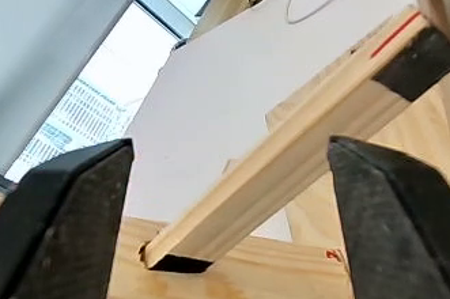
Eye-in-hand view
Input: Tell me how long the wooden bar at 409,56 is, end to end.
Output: 4.7 inches.
